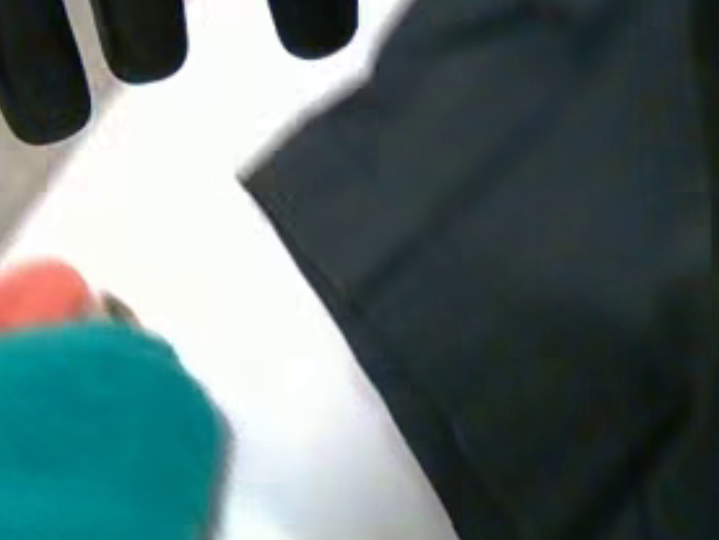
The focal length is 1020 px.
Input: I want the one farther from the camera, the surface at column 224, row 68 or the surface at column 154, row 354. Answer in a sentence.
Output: The surface at column 224, row 68 is further away.
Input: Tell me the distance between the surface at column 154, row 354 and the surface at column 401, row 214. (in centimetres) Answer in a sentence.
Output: It's about 8.7 centimeters.
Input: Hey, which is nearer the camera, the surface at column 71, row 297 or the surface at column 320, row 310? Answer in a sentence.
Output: That's the surface at column 320, row 310.
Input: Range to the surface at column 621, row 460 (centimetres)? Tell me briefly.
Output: Roughly 21.6 centimeters from the viewpoint.
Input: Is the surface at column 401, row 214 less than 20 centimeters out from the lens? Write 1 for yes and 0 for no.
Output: 0
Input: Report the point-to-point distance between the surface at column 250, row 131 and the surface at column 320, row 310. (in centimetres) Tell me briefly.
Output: Estimated: 14.7 centimeters.
